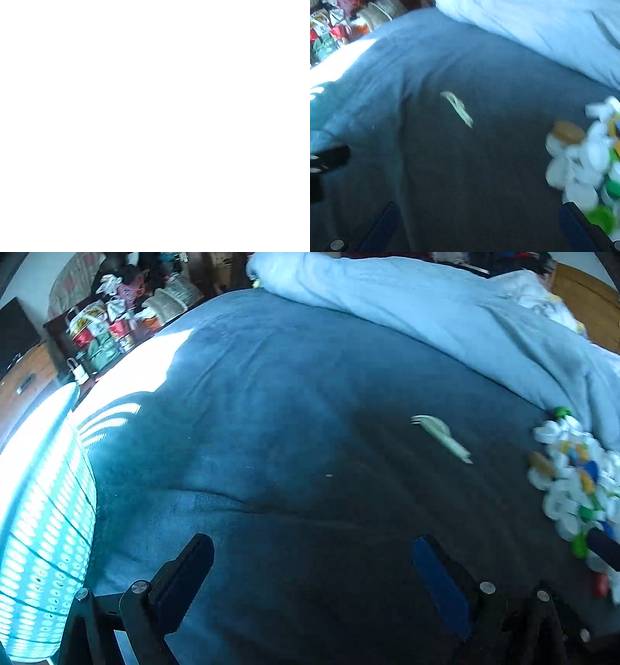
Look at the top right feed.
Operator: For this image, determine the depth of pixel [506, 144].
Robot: About 20.2cm
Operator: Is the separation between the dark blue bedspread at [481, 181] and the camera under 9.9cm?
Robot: No
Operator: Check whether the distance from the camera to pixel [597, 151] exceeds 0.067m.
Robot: Yes
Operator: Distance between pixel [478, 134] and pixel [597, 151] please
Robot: About 12.3cm
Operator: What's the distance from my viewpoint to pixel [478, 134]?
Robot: About 21.7cm
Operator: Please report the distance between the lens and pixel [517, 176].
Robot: About 17.1cm
